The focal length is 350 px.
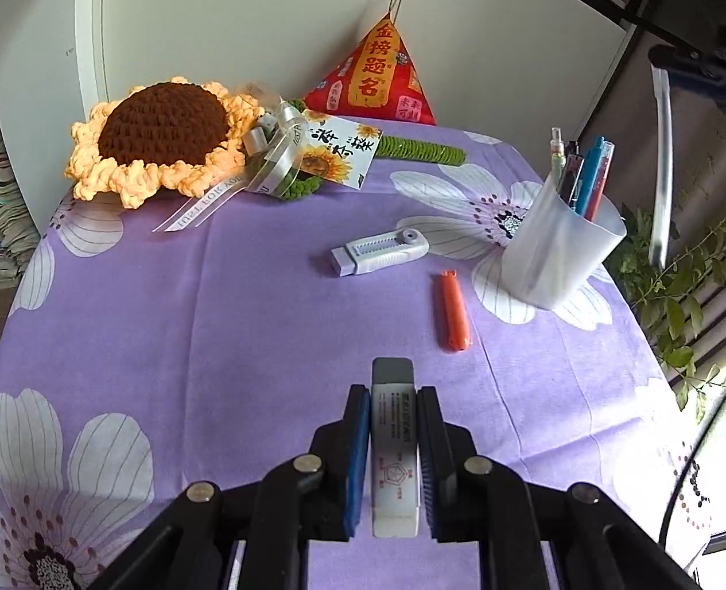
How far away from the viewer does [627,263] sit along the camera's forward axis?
457 mm

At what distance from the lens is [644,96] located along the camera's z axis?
0.540m

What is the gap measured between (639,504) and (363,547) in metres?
0.209

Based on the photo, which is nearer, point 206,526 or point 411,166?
point 206,526

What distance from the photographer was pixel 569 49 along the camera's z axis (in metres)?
0.516

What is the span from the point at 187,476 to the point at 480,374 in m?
0.192

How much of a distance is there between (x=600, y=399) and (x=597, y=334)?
0.070 metres

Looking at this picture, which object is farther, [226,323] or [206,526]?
[226,323]

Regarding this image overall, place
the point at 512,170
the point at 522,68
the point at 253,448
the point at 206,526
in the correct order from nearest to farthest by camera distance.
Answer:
the point at 206,526 < the point at 253,448 < the point at 512,170 < the point at 522,68

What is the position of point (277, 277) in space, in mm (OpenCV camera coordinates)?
(-61, -13, 244)

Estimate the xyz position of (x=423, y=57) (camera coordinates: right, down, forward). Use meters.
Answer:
(0.099, -0.440, 0.535)

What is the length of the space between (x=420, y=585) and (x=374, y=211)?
0.284 metres

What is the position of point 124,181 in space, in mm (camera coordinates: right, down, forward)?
(-185, -88, 216)

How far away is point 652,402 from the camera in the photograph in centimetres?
22.6

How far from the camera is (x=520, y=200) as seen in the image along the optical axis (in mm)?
370

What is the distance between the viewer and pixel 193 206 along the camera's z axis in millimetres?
252

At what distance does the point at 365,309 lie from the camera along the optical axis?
24.1 centimetres

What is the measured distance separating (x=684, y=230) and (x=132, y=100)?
90.0 cm

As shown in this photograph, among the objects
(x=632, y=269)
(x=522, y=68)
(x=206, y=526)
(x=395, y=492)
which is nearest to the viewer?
(x=206, y=526)

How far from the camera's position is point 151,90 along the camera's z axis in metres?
0.238

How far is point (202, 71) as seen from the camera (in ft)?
1.559

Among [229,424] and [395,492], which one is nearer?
[395,492]

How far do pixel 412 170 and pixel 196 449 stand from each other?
12.92 inches
